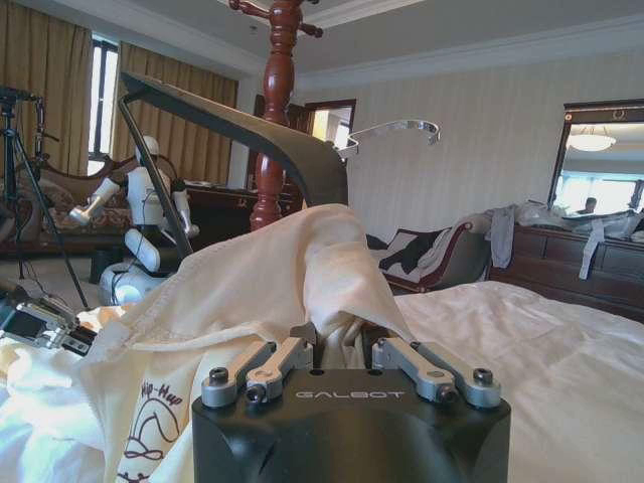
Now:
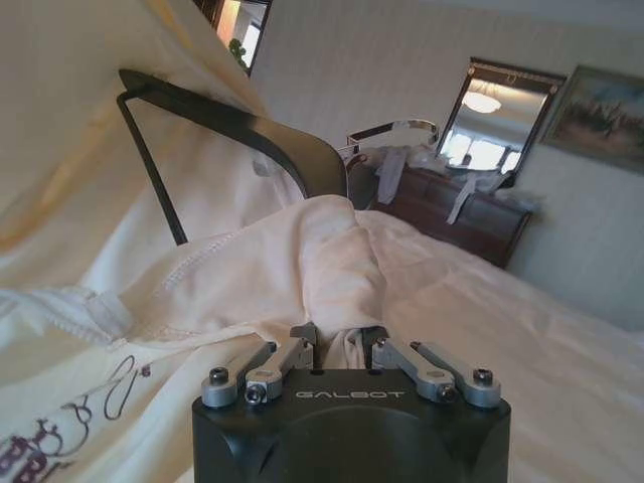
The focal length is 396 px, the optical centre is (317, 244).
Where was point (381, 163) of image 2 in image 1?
[489, 227]
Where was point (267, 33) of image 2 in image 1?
[355, 127]
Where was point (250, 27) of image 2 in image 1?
[339, 127]
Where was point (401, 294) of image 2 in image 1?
[529, 372]
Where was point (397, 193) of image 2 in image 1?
[513, 256]
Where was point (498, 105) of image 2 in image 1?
[613, 140]
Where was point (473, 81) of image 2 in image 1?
[573, 126]
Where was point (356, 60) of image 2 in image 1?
[443, 134]
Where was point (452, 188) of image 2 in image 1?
[576, 240]
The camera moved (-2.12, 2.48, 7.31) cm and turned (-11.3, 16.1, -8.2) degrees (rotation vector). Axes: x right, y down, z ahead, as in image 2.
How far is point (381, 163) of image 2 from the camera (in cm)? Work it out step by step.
Match in image 1: (489, 227)
Lens distortion: small
With the camera's turn undone = (489, 227) rotated by (11.3, -16.1, 8.2) degrees = (377, 167)
Shift in x = 377 - 381 = -4 px, too small to triangulate
Depth ~ 322.5 cm
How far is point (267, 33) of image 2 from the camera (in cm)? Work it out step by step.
Match in image 1: (355, 127)
Lens distortion: small
With the camera's turn undone = (355, 127) rotated by (11.3, -16.1, 8.2) degrees = (265, 33)
Shift in x = 265 - 267 = -2 px, too small to triangulate
Depth ~ 435.9 cm
